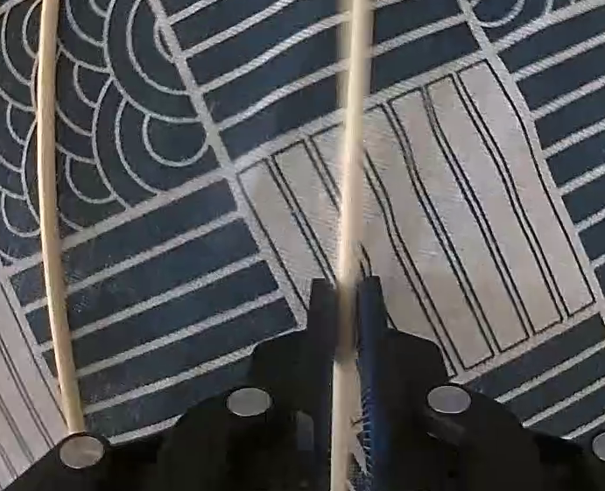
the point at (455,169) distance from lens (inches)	5
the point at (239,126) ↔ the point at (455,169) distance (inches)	2
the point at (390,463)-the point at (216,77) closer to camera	point at (390,463)
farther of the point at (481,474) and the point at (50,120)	point at (50,120)
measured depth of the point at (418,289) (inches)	5
